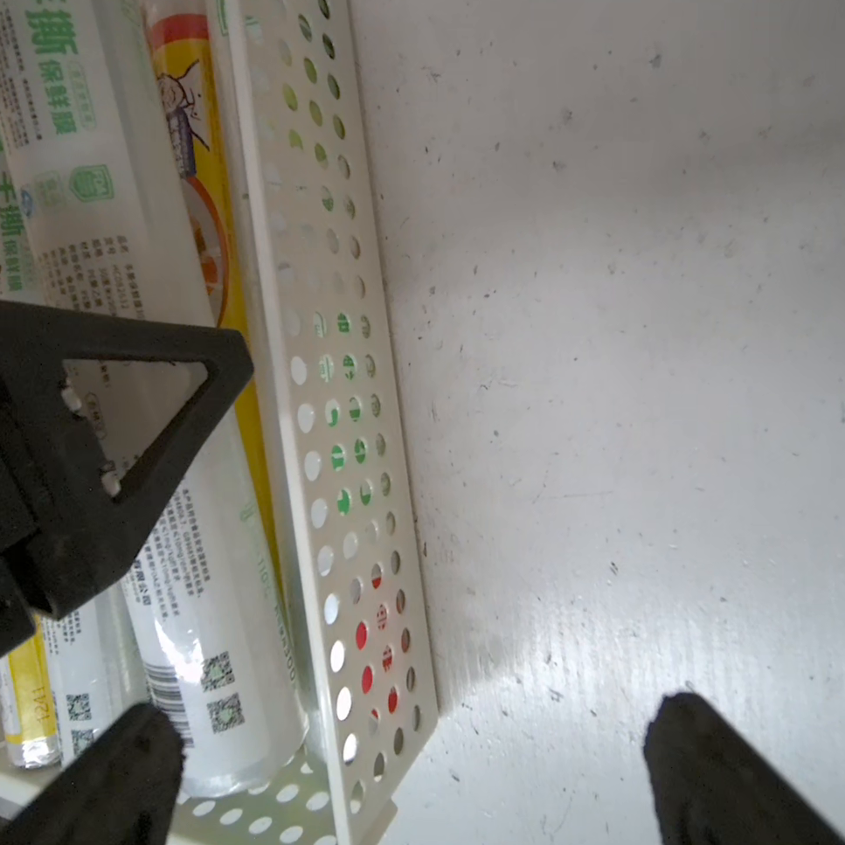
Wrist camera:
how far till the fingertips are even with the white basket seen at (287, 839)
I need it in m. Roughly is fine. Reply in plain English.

Moving straight along its axis, the tool tip reaches the level of the white basket seen at (287, 839) after 0.06 metres.

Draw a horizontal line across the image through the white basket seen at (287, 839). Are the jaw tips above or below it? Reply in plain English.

The jaw tips appear above the white basket seen at (287, 839) in the image.

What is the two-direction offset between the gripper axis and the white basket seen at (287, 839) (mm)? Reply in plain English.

The in-plane displacement from the gripper axis to the white basket seen at (287, 839) amounts to 39 millimetres to the left and 133 millimetres down.

